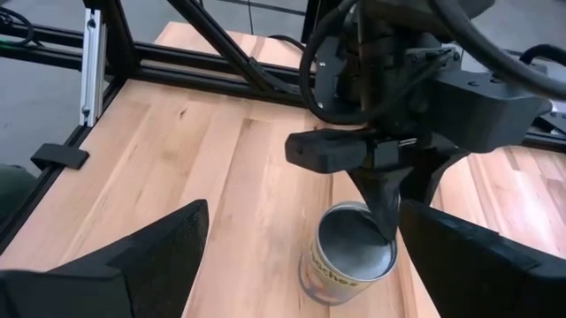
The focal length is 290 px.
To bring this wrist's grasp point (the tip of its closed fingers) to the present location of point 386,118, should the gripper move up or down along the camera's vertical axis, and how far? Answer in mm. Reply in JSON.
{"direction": "up", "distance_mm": 46}

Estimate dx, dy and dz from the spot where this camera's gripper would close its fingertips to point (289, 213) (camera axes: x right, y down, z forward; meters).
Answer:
(-0.001, 0.045, 0.239)

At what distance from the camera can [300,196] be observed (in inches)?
14.34

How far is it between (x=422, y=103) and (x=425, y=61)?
0.027 meters

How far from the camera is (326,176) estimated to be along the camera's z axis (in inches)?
15.21

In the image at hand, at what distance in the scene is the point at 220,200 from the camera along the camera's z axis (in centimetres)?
34.9

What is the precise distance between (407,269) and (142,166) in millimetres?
343

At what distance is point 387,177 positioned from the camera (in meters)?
0.202

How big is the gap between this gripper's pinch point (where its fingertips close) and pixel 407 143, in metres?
0.122

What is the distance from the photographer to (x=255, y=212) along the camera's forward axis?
34.4 centimetres

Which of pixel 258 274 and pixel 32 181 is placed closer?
pixel 258 274

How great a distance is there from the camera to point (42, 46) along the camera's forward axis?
460 mm

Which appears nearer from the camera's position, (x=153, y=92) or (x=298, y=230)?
(x=298, y=230)

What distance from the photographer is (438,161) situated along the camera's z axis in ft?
0.720

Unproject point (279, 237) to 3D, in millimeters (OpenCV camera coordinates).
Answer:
(-3, 88, 329)

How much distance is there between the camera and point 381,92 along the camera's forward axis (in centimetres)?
19.4

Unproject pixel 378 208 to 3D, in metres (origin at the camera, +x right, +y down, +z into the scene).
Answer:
(0.074, 0.036, 0.220)

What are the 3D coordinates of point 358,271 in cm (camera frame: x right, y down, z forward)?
(6.0, 8.8, 22.6)

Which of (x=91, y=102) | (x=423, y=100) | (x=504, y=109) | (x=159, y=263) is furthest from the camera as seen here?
(x=91, y=102)

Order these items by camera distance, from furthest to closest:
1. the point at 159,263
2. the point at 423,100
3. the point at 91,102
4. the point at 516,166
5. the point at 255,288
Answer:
the point at 516,166
the point at 91,102
the point at 255,288
the point at 423,100
the point at 159,263

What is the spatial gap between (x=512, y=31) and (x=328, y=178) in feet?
10.982

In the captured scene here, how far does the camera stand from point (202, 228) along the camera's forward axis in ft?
0.318

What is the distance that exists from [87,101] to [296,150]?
0.349 m

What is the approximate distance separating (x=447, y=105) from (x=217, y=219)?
26.0 centimetres

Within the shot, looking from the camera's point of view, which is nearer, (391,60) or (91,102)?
(391,60)

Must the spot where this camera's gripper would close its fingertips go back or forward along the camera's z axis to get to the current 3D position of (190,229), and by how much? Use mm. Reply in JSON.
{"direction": "back", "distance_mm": 22}
